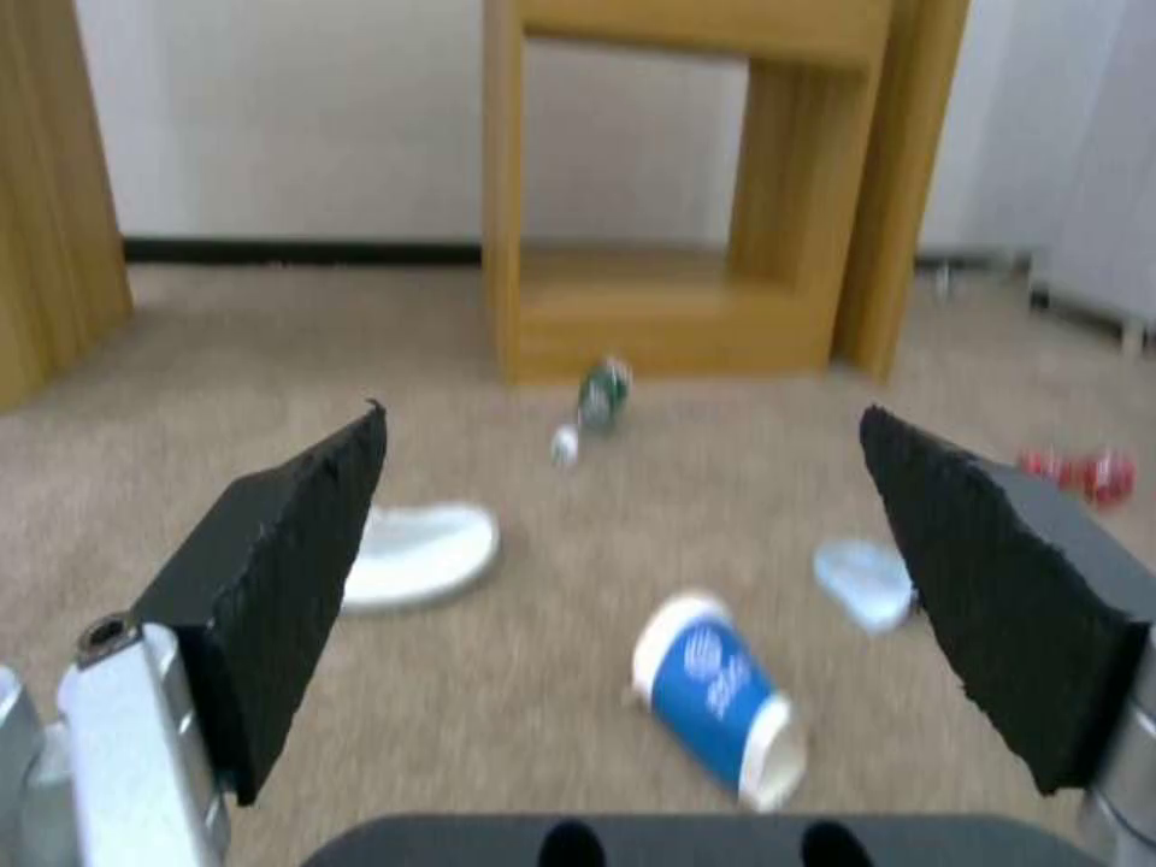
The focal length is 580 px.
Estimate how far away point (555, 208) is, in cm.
144.6
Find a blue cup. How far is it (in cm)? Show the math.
Location: (700, 678)
Edge pixels: (677, 735), (765, 674)
Apparent size = √((765 − 677)² + (735 − 674)²) = 107 px
True size ≈ 7.4 cm
Depth = focal length × true size / apparent size = 580 × 7.4 / 107 = 40.1 cm
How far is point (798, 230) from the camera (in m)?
1.08
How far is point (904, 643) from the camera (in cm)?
54.3
